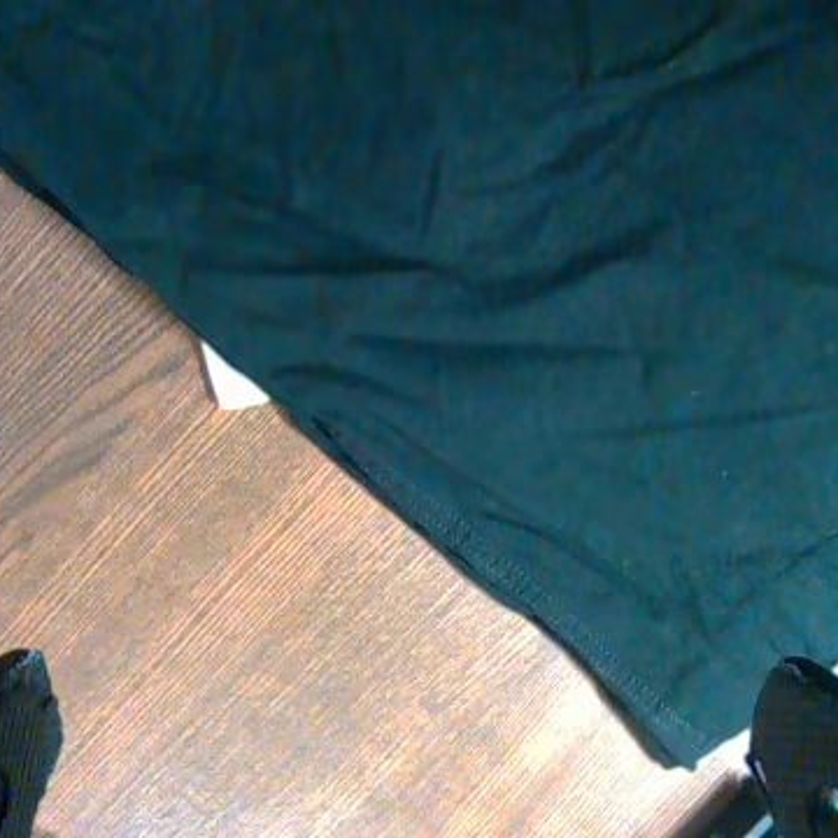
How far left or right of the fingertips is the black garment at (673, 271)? right 10.8 centimetres
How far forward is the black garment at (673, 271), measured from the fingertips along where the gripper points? around 23.2 centimetres
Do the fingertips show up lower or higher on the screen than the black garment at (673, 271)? lower
